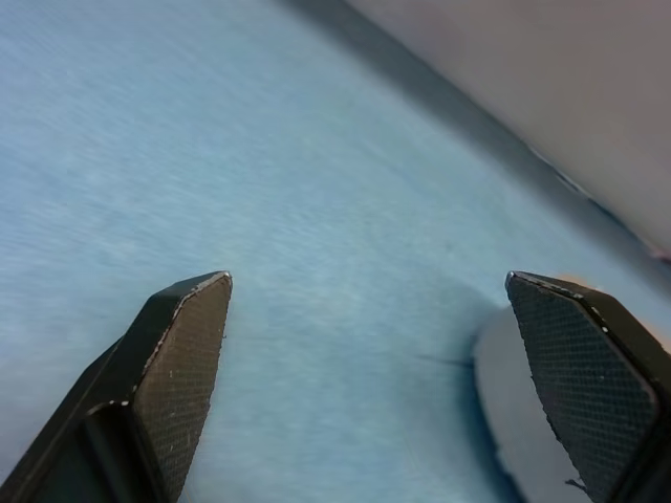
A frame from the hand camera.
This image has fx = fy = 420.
Input: Tell me by how much the spot at pixel 192,255 is farther from the camera than the spot at pixel 200,319. Give it in cm. Answer in JSON.
Output: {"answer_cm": 4.1}
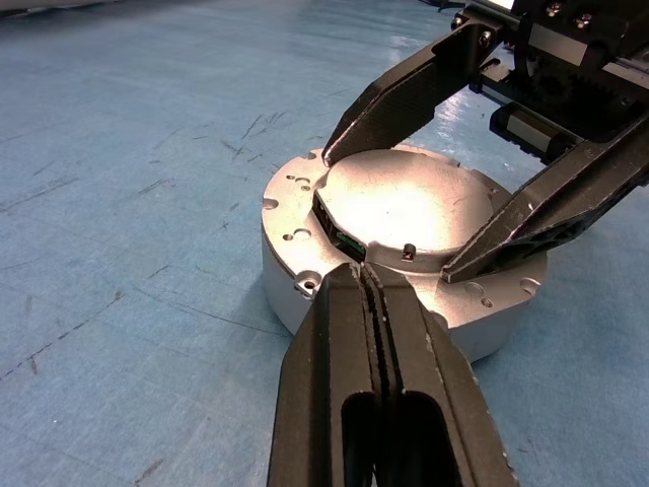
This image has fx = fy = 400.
Input: Tell me by how much the spot at pixel 185,126 is farther from the camera than the motor housing at 303,278. Give it in cm. Answer in JSON.
Output: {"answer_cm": 14.7}
